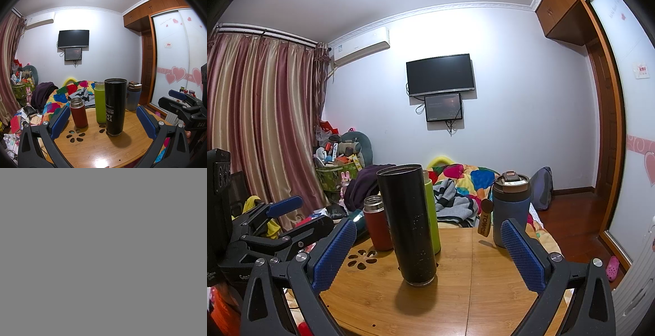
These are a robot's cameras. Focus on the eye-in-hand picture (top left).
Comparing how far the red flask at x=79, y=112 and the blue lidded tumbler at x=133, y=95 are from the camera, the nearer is the red flask.
